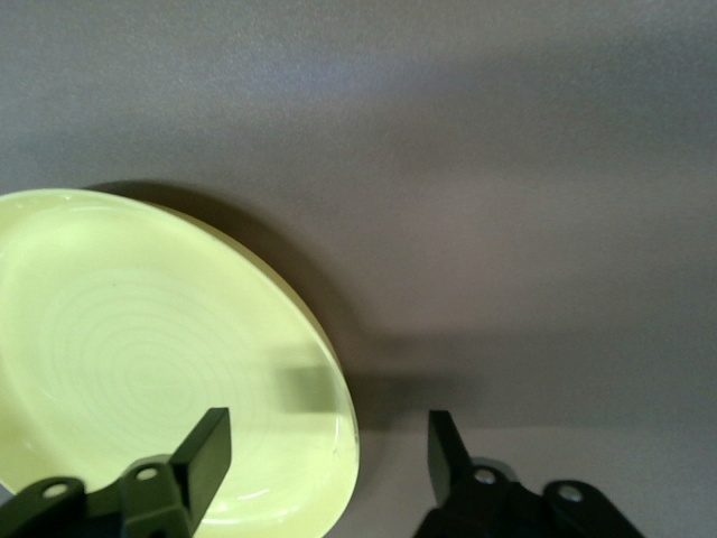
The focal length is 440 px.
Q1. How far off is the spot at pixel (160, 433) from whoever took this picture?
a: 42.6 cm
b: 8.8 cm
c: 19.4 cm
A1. c

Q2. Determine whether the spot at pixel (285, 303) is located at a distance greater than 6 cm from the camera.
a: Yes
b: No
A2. a

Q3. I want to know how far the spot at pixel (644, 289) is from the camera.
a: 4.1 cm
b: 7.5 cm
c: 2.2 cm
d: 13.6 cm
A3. d

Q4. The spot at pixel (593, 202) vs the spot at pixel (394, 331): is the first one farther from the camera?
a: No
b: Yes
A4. a

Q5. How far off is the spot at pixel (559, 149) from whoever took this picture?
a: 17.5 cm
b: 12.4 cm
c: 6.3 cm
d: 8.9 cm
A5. b

